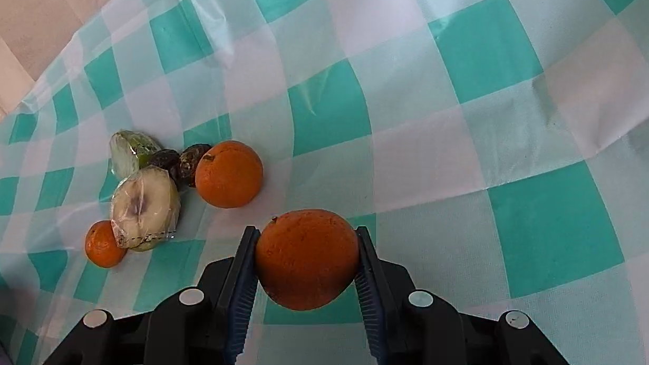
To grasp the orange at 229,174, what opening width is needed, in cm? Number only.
4.4

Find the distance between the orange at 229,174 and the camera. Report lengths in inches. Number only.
7.6

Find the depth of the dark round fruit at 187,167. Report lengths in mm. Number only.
241

